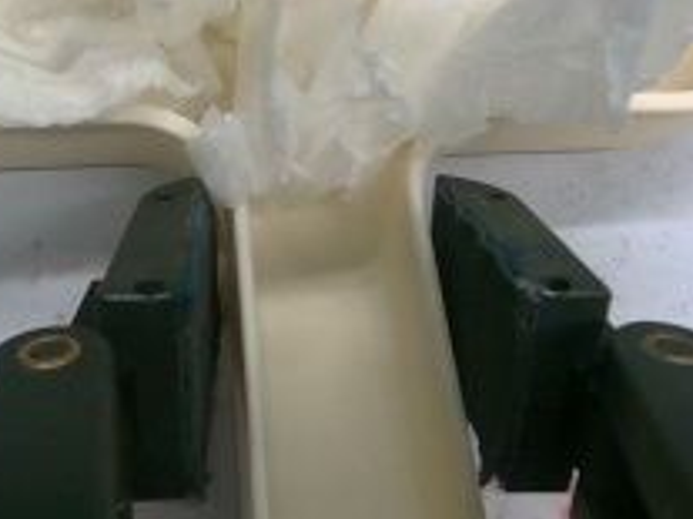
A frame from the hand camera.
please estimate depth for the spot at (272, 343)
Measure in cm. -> 9.7 cm
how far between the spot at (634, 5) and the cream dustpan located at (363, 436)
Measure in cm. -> 6.0 cm
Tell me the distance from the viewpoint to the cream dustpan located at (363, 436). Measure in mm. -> 95 mm
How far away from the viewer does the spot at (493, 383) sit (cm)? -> 8.3 cm
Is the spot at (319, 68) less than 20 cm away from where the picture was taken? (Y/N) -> Y
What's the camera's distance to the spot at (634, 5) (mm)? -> 82 mm
